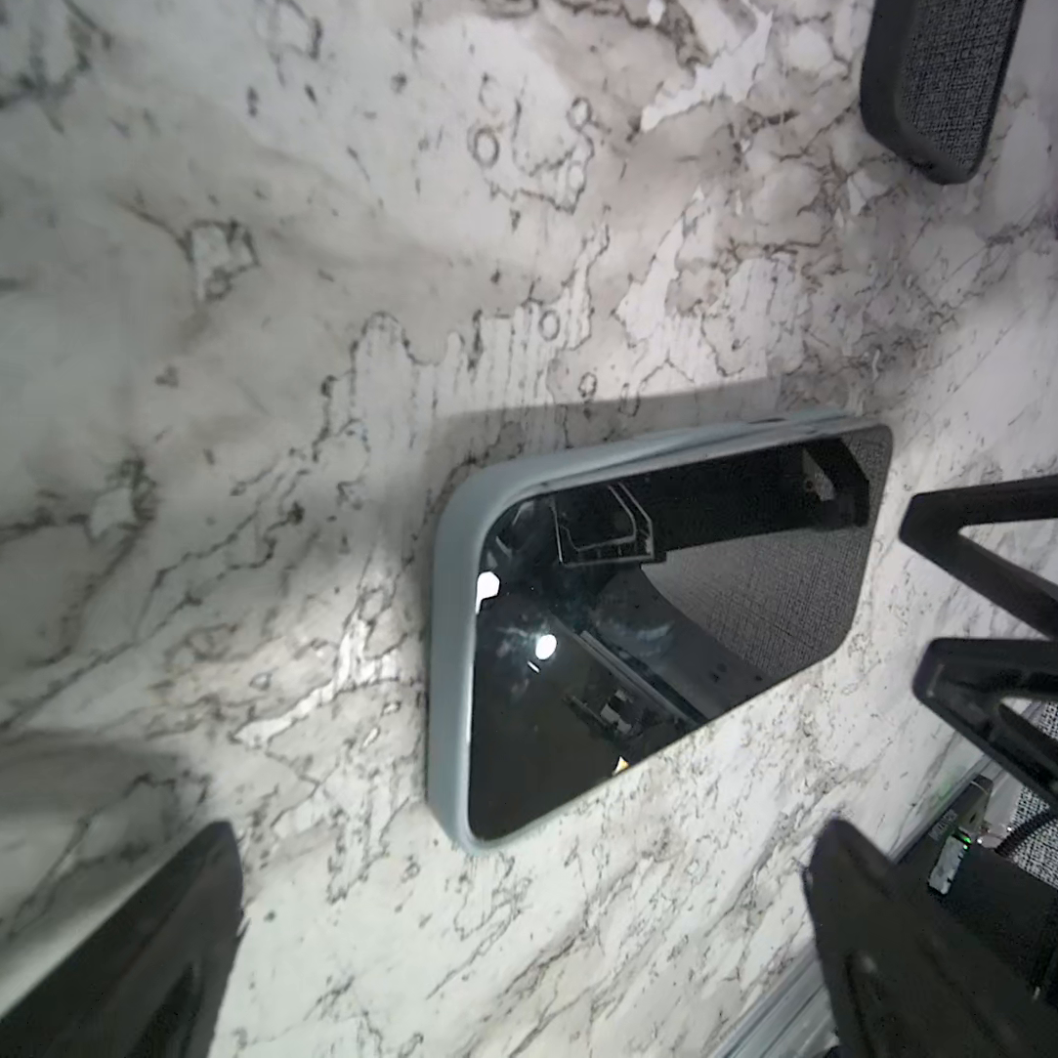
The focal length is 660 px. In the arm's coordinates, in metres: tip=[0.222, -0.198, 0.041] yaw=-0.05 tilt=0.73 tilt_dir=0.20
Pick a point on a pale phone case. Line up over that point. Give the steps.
Pale phone case: pixel (448, 597)
Where the gripper would land: (383, 736)
Gap right in the image ≈ 0.011 m
Gap up in the image ≈ 0.025 m
Image right, in the arm's axes = (cos(yaw), sin(yaw)) = (cos(-0.05), sin(-0.05)) = (0.999, -0.050)
Image up, in the arm's axes = (-sin(yaw), cos(yaw)) = (0.050, 0.999)
Move = gap right · image right + gap up · image up = 0.011 · (0.999, -0.050) + 0.025 · (0.050, 0.999) = (0.012, 0.024) m
New position = tip + move = (0.222, -0.198) + (0.012, 0.024) = (0.234, -0.174) m
Distance to move = √(0.012² + 0.024²) = 0.027 m
Lined up before moving (within 0.02 m)? 0.027 ≥ 0.02, so no
